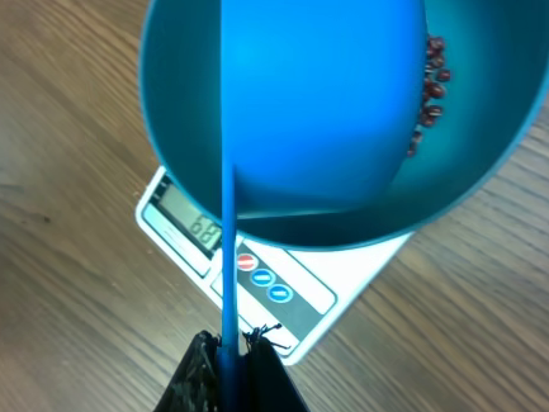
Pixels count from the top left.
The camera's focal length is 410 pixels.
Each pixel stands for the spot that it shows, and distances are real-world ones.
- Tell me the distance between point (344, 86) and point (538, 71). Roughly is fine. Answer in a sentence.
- The 3D distance between point (344, 86) and point (538, 71) comes to 9 centimeters.
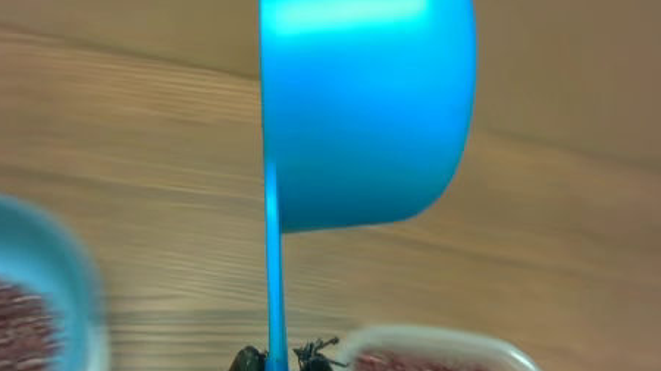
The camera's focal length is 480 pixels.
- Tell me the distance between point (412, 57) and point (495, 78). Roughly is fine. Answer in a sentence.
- The 3D distance between point (412, 57) and point (495, 78) comes to 47 centimeters.
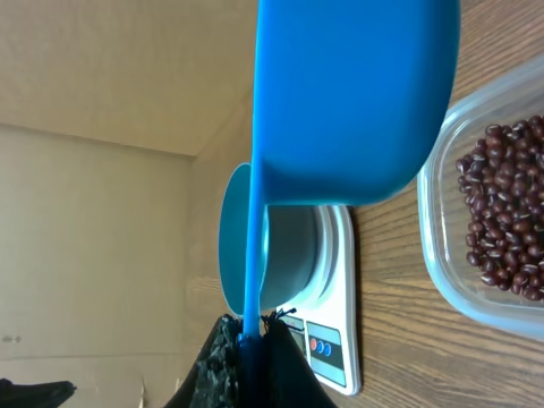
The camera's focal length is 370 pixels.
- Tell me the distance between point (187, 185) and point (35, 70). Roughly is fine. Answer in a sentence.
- The 3D distance between point (187, 185) and point (35, 70) comes to 56 centimeters.
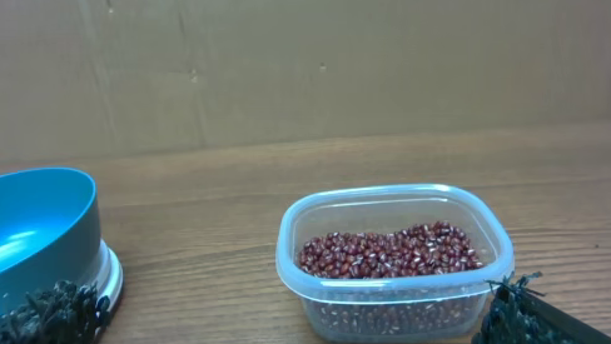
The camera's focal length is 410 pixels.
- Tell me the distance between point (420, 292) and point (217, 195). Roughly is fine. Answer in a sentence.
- The 3D distance between point (420, 292) and point (217, 195) comes to 32 centimeters.
